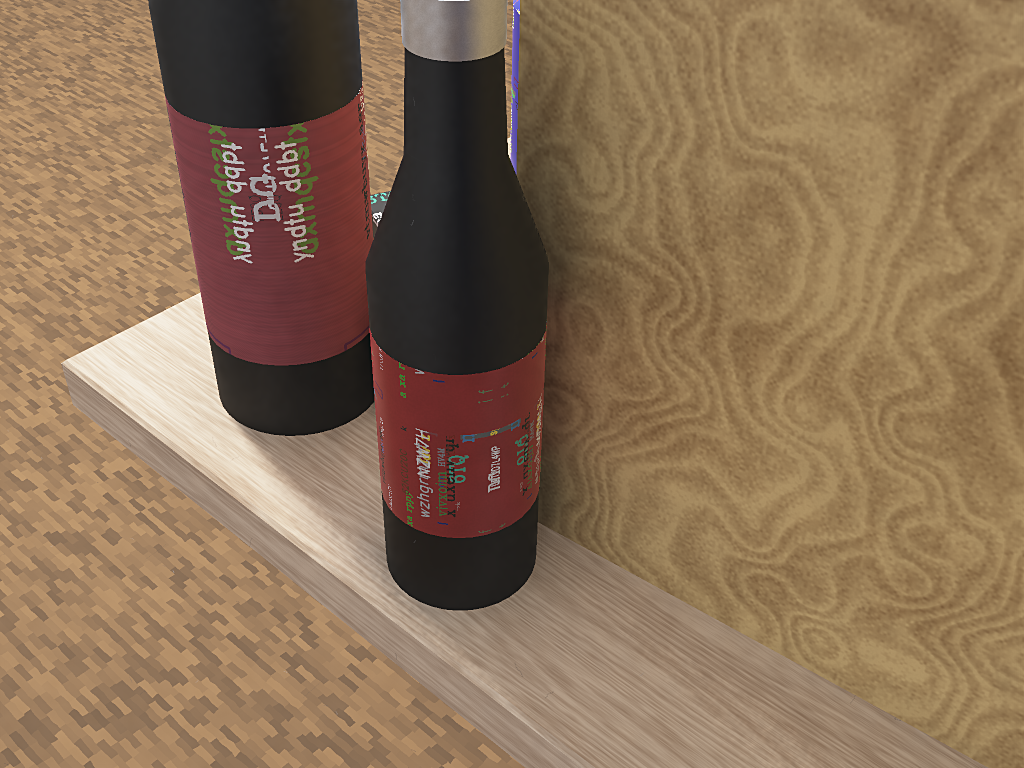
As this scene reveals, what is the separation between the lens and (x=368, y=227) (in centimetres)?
49.3

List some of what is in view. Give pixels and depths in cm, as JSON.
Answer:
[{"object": "bottle", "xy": [458, 322], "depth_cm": 36.3}]

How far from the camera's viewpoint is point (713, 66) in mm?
327

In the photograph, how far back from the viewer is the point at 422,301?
361mm

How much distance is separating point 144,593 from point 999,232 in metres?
1.264

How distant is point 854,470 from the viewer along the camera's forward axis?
0.370m

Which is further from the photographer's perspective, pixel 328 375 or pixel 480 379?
pixel 328 375

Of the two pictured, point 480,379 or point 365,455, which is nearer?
point 480,379

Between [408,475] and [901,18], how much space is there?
21.7 cm

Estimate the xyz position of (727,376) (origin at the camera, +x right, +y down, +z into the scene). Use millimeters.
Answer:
(70, -2, 382)

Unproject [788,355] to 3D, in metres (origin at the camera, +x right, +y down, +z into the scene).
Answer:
(0.085, -0.009, 0.362)

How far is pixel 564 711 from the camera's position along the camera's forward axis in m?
0.414

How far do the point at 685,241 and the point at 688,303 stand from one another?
2.2 cm

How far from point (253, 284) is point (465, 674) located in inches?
6.92

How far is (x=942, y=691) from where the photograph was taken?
39.4cm

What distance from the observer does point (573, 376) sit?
427mm

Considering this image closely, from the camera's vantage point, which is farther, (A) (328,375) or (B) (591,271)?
(A) (328,375)

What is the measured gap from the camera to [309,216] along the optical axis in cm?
45.8
